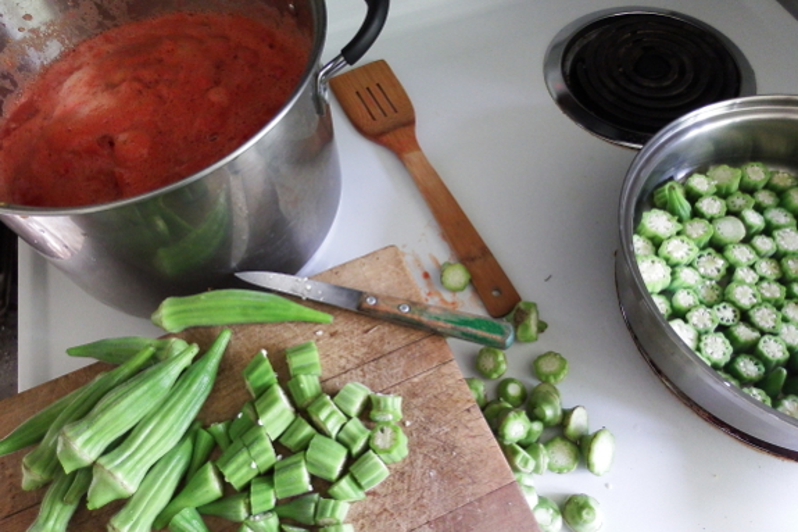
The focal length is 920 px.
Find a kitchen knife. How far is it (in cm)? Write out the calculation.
Pixel: (392, 307)
Endpoints: (236, 274), (514, 338)
Apparent size = √((514 − 236)² + (338 − 274)²) = 285 px
Real size ≈ 19.4 cm
Distance from the camera = focal length × real size / apparent size = 920 × 19.4 / 285 = 62.6 cm
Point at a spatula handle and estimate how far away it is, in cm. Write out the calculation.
Pixel: (462, 238)
Endpoints: (410, 150), (508, 313)
Apparent size = √((508 − 410)² + (313 − 150)²) = 190 px
Real size ≈ 14.7 cm
Distance from the camera = focal length × real size / apparent size = 920 × 14.7 / 190 = 71.2 cm
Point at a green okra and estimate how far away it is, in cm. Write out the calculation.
Pixel: (232, 310)
Endpoints: (153, 313), (329, 314)
Apparent size = √((329 − 153)² + (314 − 313)²) = 176 px
Real size ≈ 12.0 cm
Distance from the camera = focal length × real size / apparent size = 920 × 12.0 / 176 = 62.7 cm
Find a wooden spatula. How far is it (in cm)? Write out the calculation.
Pixel: (400, 138)
Endpoints: (355, 68), (508, 313)
Apparent size = √((508 − 355)² + (313 − 68)²) = 289 px
Real size ≈ 23.9 cm
Distance from the camera = focal length × real size / apparent size = 920 × 23.9 / 289 = 76.1 cm
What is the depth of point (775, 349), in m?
0.653
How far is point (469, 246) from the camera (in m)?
0.710
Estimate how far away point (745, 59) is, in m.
0.809
